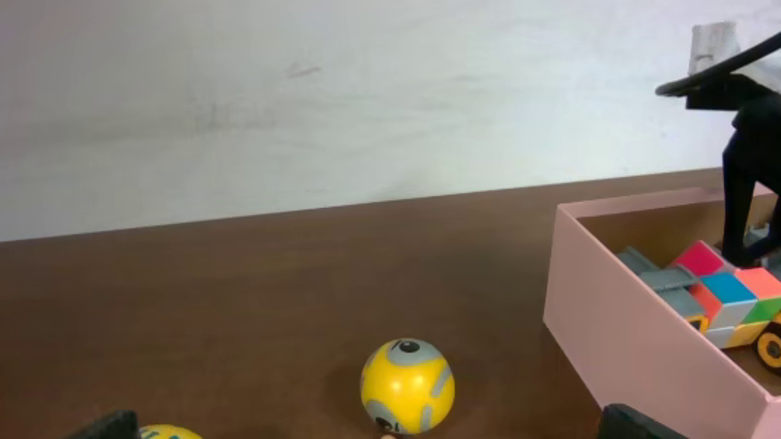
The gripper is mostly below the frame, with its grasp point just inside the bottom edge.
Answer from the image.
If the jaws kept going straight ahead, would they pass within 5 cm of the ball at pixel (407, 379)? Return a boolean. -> False
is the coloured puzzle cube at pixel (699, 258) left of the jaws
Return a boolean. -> False
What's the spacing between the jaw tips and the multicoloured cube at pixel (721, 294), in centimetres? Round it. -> Around 30 cm
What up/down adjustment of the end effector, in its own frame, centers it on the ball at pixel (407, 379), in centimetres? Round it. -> 11 cm down
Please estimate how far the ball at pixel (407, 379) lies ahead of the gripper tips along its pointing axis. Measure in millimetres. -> Around 143 mm
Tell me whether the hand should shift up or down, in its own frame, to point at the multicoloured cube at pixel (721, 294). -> Down
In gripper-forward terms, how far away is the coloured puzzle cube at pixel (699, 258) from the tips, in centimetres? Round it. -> Around 22 cm
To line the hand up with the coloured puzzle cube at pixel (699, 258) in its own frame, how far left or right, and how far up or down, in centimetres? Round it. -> 22 cm right and 7 cm down
